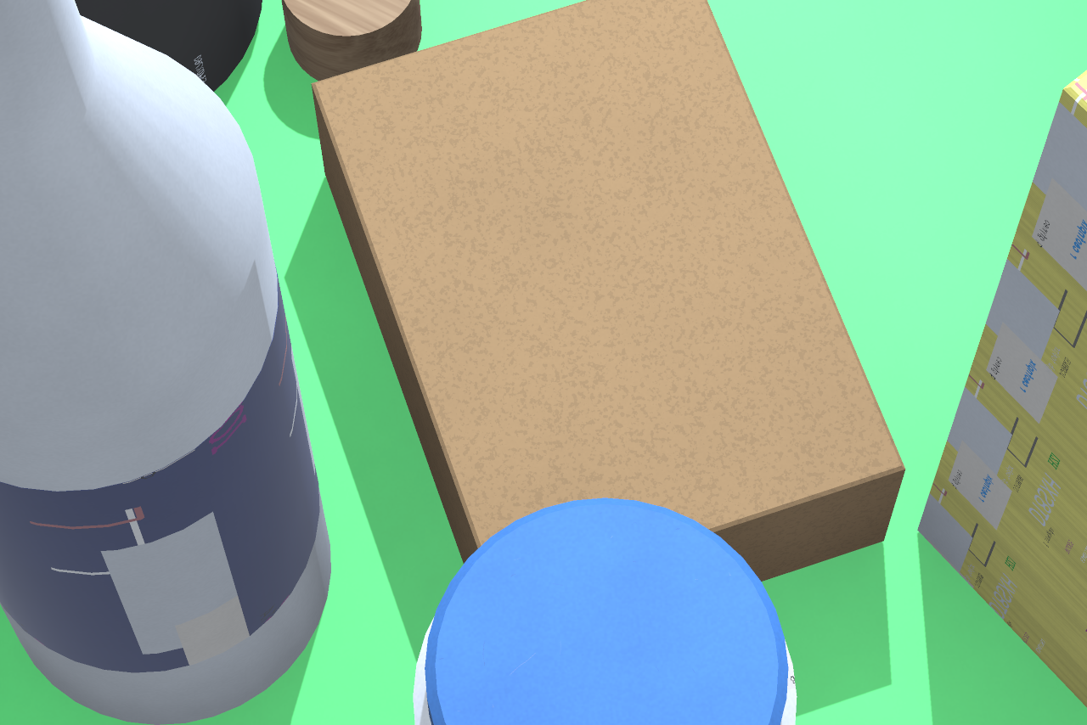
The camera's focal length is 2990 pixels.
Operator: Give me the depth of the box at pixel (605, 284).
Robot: ~67.3 centimetres
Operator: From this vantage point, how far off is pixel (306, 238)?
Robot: ~73.1 centimetres
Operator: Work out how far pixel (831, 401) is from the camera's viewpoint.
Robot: ~66.2 centimetres
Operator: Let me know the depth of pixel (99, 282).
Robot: ~49.5 centimetres
